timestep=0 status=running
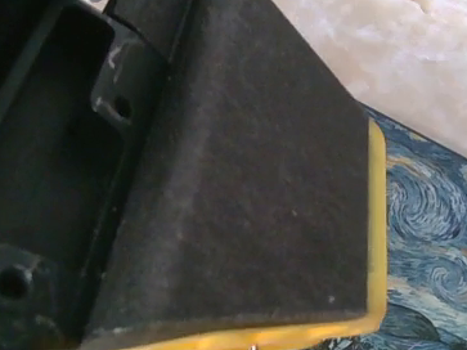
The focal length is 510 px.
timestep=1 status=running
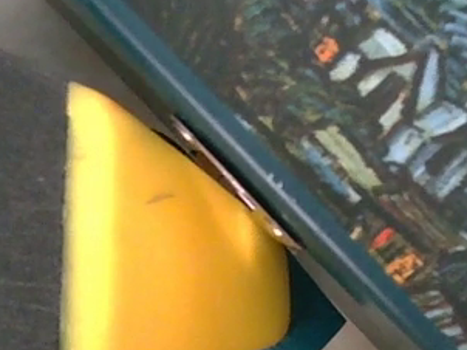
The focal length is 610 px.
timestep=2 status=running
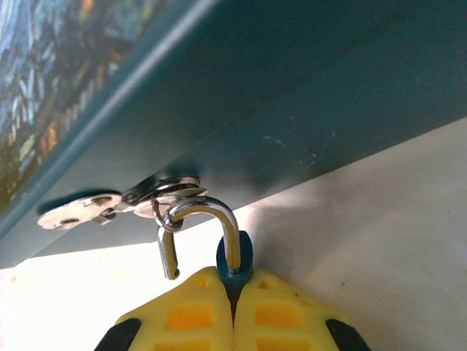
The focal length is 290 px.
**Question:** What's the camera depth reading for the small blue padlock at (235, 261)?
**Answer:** 8 cm

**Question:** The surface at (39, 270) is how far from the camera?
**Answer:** 28 cm

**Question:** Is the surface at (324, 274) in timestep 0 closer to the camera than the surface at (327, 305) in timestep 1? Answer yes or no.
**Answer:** Yes

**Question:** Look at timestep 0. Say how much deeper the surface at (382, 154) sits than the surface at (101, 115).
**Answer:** 2 cm

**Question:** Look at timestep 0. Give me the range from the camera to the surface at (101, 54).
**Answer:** 7 cm

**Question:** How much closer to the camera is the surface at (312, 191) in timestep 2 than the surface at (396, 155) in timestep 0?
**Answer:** 15 cm

